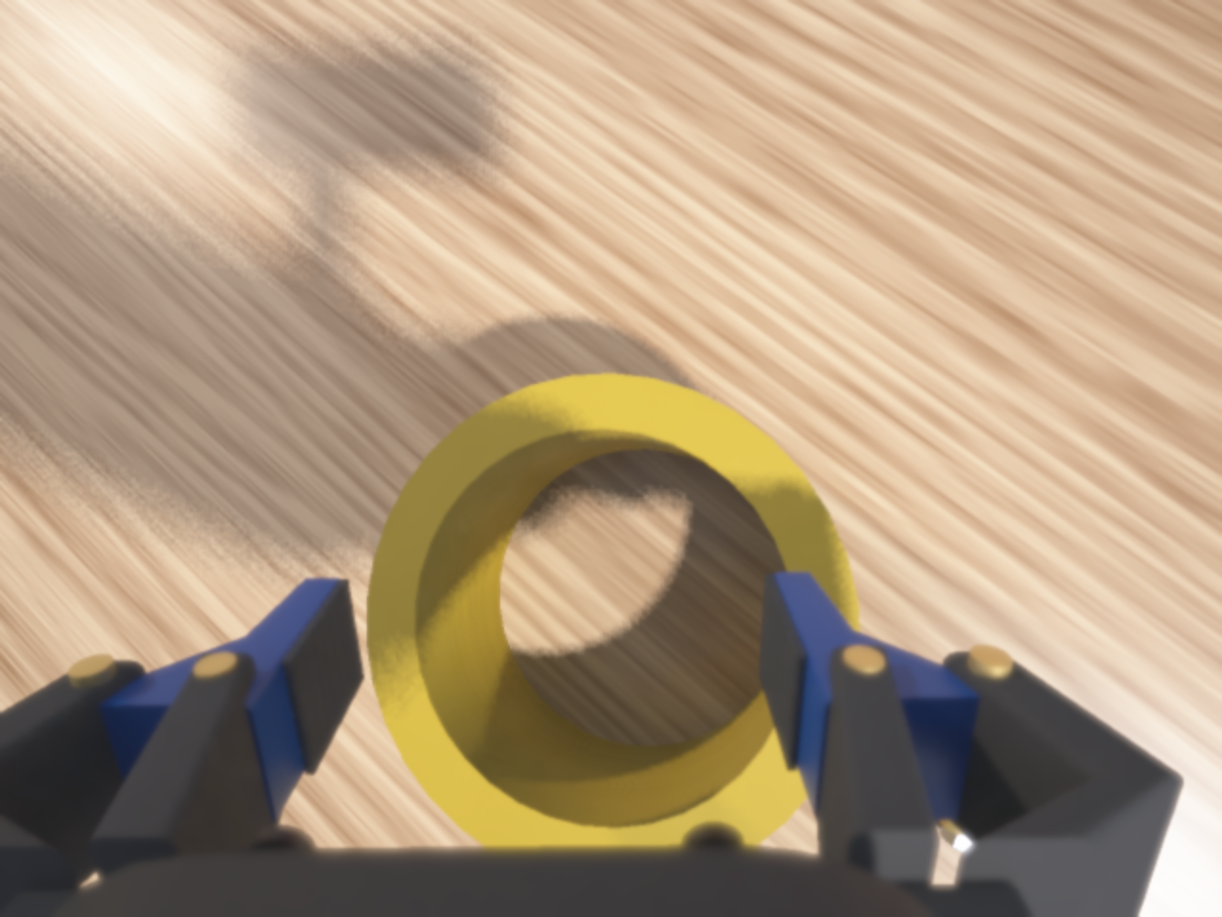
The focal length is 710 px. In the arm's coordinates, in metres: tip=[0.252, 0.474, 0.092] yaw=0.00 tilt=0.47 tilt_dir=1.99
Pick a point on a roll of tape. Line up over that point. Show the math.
Roll of tape: at (470, 663)
Spot straight below the gripper: (638, 582)
Error right in the image ~ -0.035 m
Error up in the image ~ -0.017 m
Image right, in the arm's axes = (cos(yaw), sin(yaw)) = (cos(0.00), sin(0.00)) = (1.000, 0.000)
Image up, in the arm's axes = (-sin(yaw), cos(yaw)) = (0.000, 1.000)
Move = error right * image right + error up * image up = -0.035 * (1.000, 0.000) + (-0.017) * (0.000, 1.000) = (-0.035, -0.017) m
New position = tip + move = (0.252, 0.474) + (-0.035, -0.017) = (0.217, 0.457) m
Length of the move = sqrt((-0.035)**2 + (-0.017)**2) = 0.039 m
Lined up before the move (within 0.02 m)? 0.039 >= 0.02, so no
